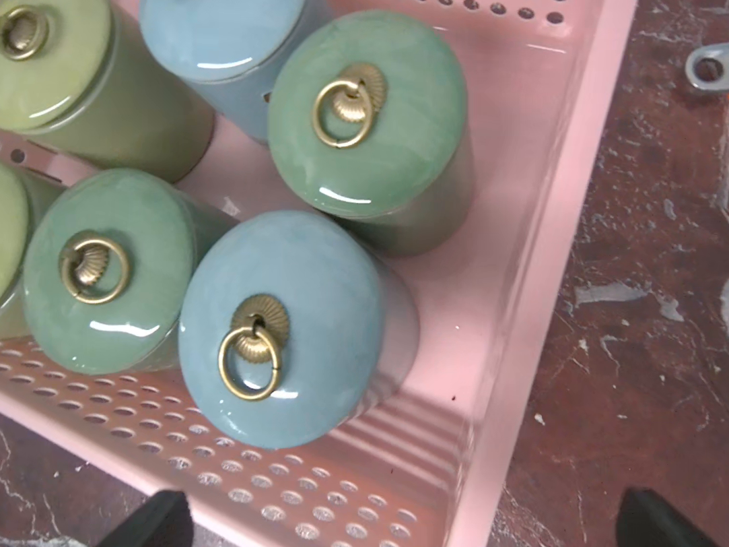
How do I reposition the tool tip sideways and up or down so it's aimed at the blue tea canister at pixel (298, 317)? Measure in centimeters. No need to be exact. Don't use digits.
four centimetres left / zero centimetres up
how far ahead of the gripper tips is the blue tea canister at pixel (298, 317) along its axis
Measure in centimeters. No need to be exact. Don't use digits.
seven centimetres
